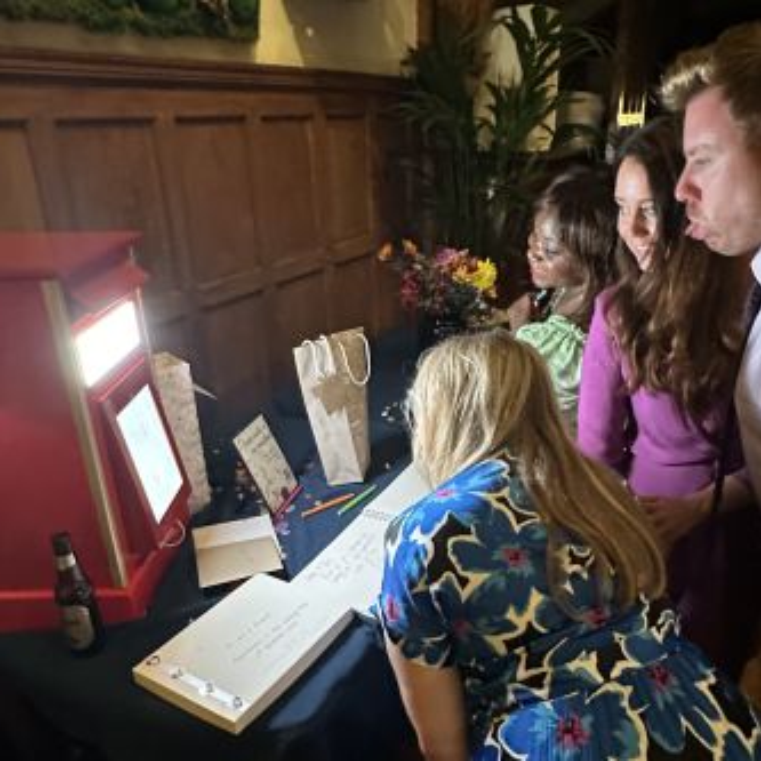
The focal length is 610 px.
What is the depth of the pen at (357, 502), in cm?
127.9
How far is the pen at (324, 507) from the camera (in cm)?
127.3
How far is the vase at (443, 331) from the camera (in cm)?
184.4
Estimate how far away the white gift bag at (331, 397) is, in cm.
129.7
